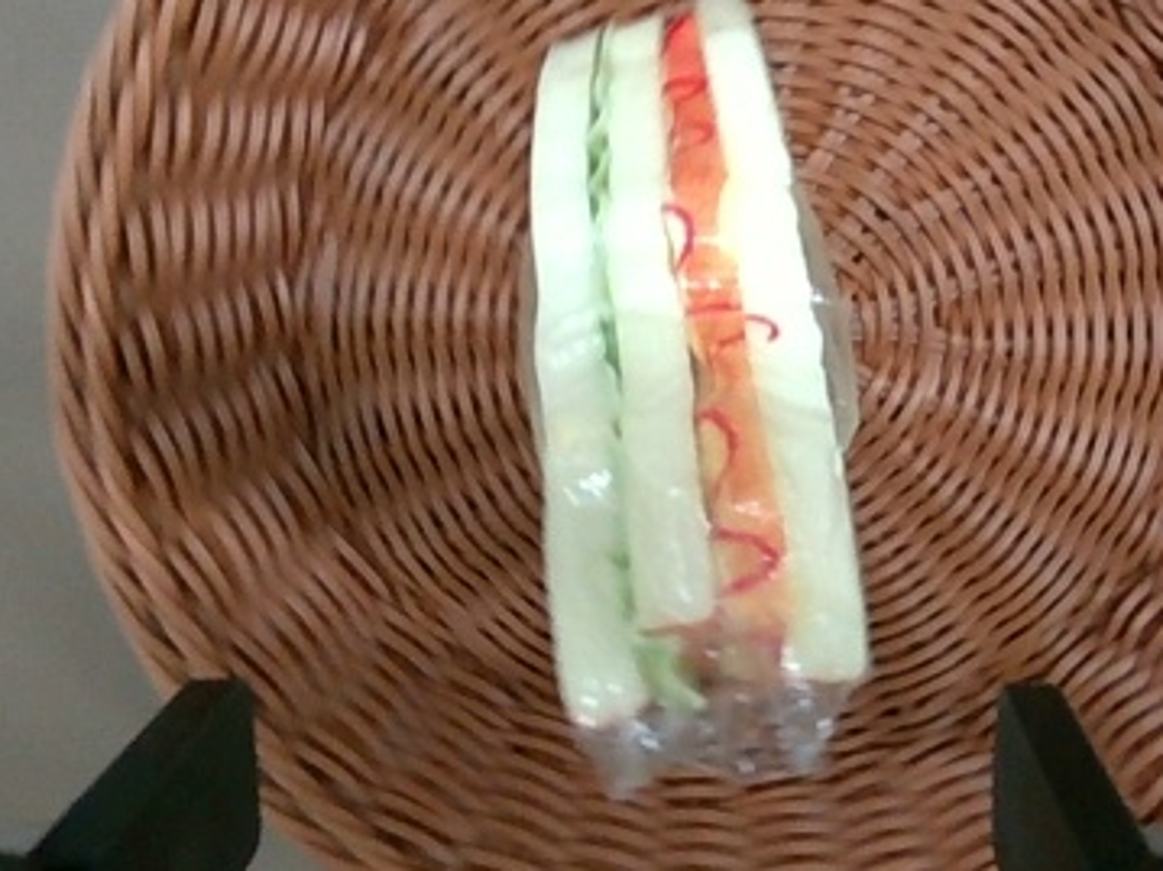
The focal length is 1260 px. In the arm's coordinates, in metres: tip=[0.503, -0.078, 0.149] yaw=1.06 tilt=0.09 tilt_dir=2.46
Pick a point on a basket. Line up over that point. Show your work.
Basket: pixel (1141, 160)
Going straight down, the gripper lands at: (642, 647)
Error right in the picture ≈ 0.112 m
Error up in the picture ≈ 0.075 m
Picture right, in the arm's axes = (cos(yaw), sin(yaw)) = (cos(1.06), sin(1.06)) = (0.489, 0.872)
Picture up, in the arm's axes = (-sin(yaw), cos(yaw)) = (-0.872, 0.489)
Move = error right * picture right + error up * picture up = 0.112 * (0.489, 0.872) + 0.075 * (-0.872, 0.489) = (-0.011, 0.134) m
New position = tip + move = (0.503, -0.078) + (-0.011, 0.134) = (0.492, 0.056) m
Distance to move = sqrt((-0.011)^2 + 0.134^2) = 0.134 m
Lined up before the move (within 0.02 m)? 0.134 >= 0.02, so no
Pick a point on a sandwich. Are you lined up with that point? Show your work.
Sandwich: pixel (685, 370)
Going straight down, the gripper lands at: (642, 647)
Error right in the picture ≈ 0.006 m
Error up in the picture ≈ 0.038 m
Picture right, in the arm's axes = (cos(yaw), sin(yaw)) = (cos(1.06), sin(1.06)) = (0.489, 0.872)
Picture up, in the arm's axes = (-sin(yaw), cos(yaw)) = (-0.872, 0.489)
Move = error right * picture right + error up * picture up = 0.006 * (0.489, 0.872) + 0.038 * (-0.872, 0.489) = (-0.030, 0.024) m
New position = tip + move = (0.503, -0.078) + (-0.030, 0.024) = (0.473, -0.054) m
Distance to move = sqrt((-0.030)^2 + 0.024^2) = 0.038 m
Lined up (within 0.02 m)? 0.038 >= 0.02, so no
